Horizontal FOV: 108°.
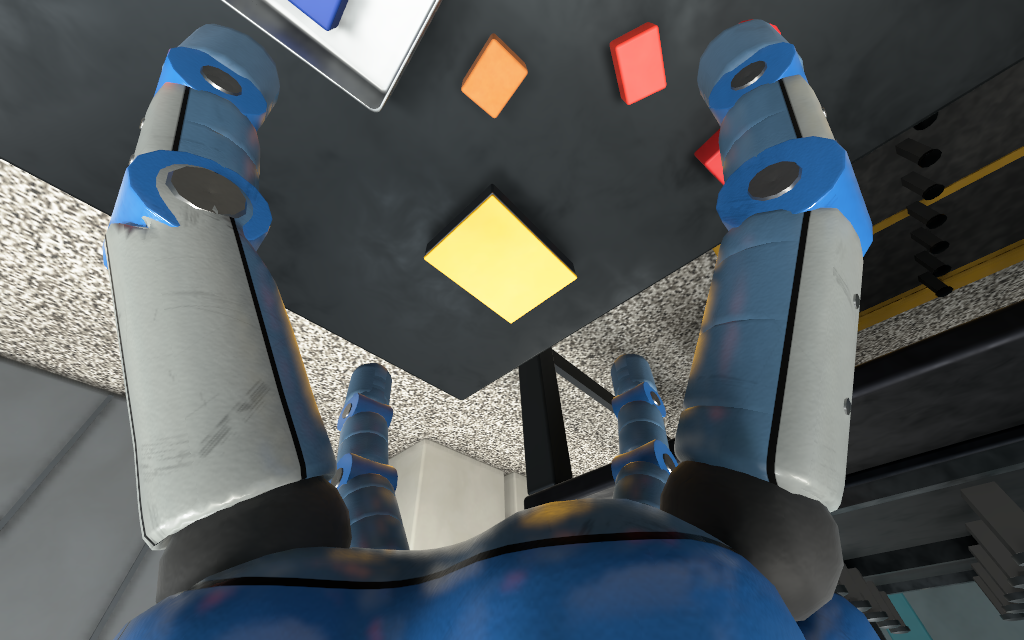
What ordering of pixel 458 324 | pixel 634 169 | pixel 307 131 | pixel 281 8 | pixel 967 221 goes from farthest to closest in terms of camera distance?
pixel 967 221
pixel 458 324
pixel 634 169
pixel 307 131
pixel 281 8

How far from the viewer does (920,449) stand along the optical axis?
0.813 m

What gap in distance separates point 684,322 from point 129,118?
189.2cm

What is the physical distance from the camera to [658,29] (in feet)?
1.058

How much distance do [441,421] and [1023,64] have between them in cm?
265.8

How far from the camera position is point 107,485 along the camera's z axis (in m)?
1.774

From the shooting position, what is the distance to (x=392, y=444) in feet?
8.211

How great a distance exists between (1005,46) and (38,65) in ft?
2.969

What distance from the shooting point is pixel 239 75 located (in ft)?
0.257

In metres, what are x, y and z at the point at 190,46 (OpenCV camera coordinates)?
(-0.064, -0.054, 0.075)

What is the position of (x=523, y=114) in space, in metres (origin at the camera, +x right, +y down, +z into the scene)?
(0.012, -0.211, 0.387)

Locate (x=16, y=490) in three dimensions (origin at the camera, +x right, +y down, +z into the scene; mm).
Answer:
(-2070, 712, 1575)

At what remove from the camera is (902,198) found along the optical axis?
1.371 metres

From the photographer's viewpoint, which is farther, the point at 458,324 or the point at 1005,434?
the point at 1005,434

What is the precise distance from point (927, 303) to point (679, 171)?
7.380 ft

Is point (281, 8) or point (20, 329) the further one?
point (20, 329)

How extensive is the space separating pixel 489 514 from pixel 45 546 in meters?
2.048

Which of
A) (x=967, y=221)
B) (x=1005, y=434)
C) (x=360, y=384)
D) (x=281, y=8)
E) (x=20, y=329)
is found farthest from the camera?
(x=20, y=329)

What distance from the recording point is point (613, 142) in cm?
41.0

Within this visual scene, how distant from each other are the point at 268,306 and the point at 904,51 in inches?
22.69

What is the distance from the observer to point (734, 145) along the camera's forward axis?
0.232 ft

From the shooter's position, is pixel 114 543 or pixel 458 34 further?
pixel 114 543

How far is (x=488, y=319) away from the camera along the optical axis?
588 mm
